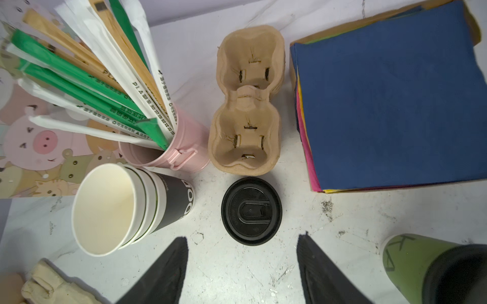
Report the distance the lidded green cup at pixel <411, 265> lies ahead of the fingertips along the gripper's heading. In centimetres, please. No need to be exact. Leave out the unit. 4
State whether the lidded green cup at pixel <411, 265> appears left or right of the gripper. right
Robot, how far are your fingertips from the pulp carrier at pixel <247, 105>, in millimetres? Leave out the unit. 194
